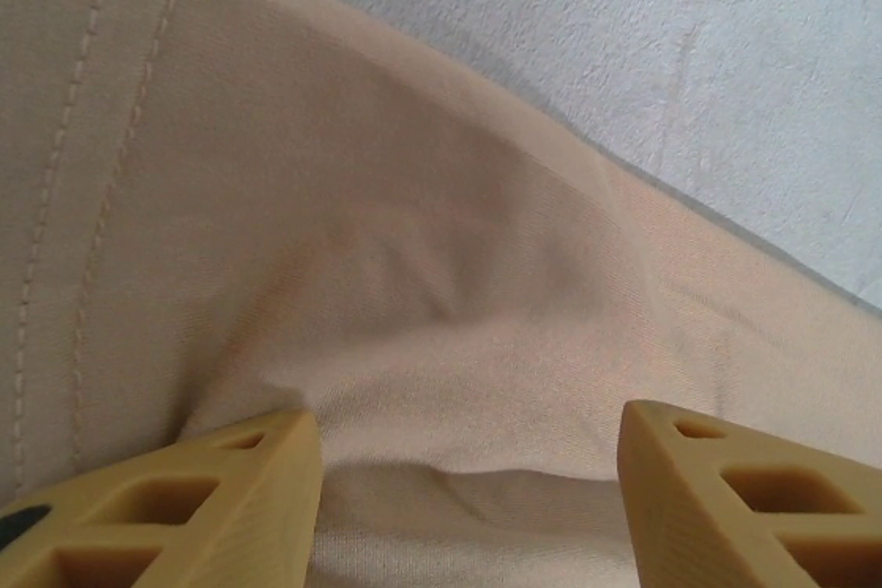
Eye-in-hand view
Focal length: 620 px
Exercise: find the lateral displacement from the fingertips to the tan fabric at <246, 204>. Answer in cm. left: 3.2
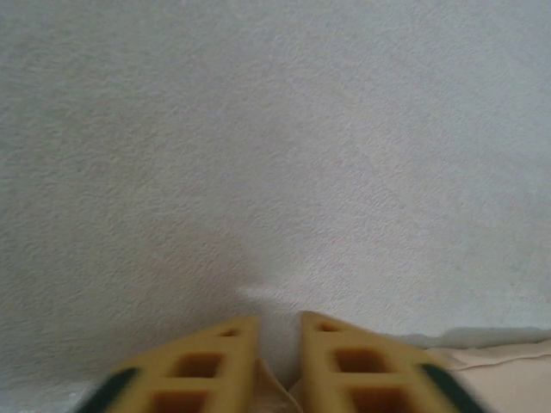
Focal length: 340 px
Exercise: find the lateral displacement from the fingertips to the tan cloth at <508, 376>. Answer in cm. right: 13.0
